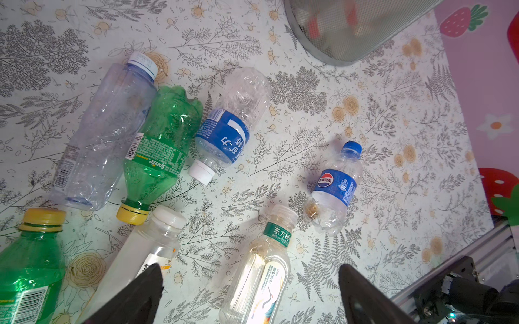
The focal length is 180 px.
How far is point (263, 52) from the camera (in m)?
0.326
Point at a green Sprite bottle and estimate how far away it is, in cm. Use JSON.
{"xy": [160, 145], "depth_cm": 20.4}
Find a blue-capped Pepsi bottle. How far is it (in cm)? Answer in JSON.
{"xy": [334, 188], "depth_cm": 27.9}
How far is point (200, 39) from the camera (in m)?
0.293
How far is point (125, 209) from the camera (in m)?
0.203
